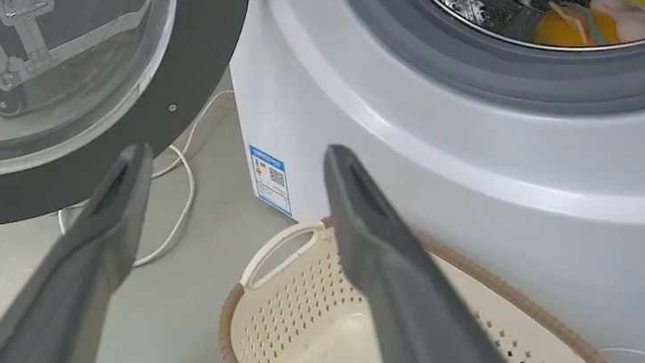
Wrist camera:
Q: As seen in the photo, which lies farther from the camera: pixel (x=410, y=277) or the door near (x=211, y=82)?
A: The door near (x=211, y=82).
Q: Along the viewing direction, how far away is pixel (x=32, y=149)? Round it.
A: 34 cm.
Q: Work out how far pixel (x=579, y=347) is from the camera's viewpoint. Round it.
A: 41 cm.
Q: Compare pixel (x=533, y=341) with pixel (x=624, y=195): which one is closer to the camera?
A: Pixel (x=624, y=195).
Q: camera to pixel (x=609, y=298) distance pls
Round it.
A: 41 cm.
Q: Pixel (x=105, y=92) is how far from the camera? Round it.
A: 36 cm.
